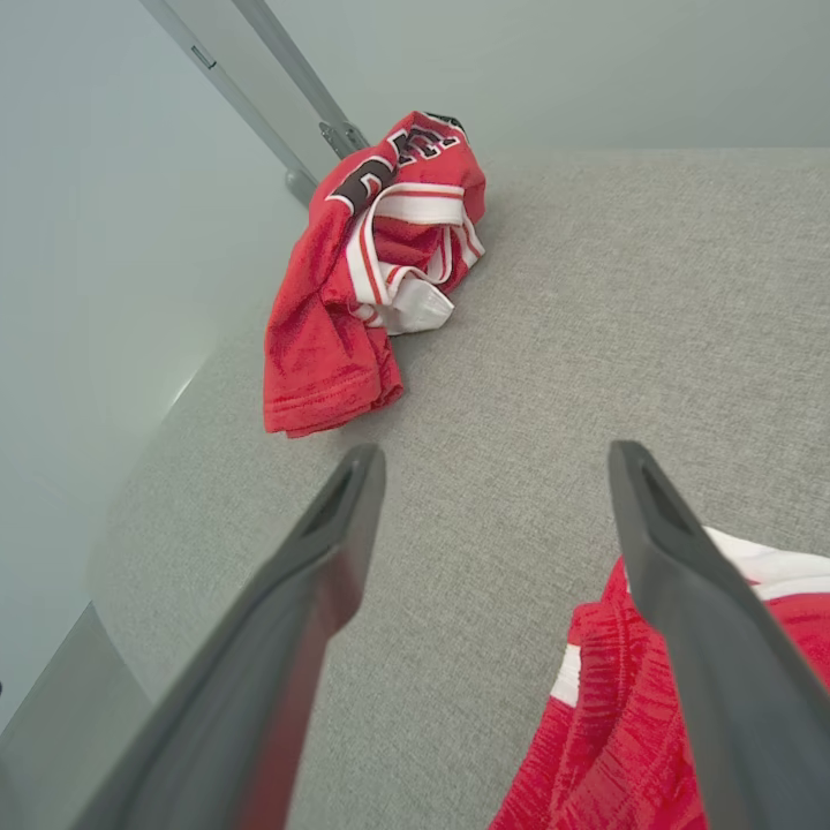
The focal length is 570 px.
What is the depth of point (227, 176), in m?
0.705
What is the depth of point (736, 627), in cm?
6.7
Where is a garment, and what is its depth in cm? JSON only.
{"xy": [390, 249], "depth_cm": 30.7}
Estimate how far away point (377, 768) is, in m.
0.239
